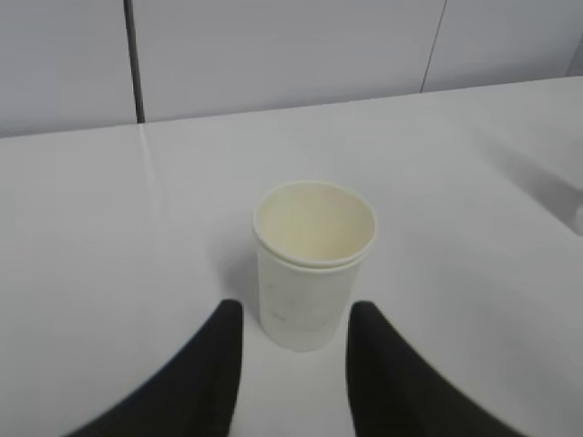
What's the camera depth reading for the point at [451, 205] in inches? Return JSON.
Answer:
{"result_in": 16.5}
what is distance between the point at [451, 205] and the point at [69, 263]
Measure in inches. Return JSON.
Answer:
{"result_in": 12.7}
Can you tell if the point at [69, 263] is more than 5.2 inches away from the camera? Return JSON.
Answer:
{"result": true}
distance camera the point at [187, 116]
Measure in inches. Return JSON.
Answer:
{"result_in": 20.2}
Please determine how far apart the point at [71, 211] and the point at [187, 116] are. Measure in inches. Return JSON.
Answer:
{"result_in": 7.7}
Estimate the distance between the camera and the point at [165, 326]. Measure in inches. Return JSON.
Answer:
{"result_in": 11.2}
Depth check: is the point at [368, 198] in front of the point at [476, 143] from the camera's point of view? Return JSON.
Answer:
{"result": true}
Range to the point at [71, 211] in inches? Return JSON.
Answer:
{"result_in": 14.3}
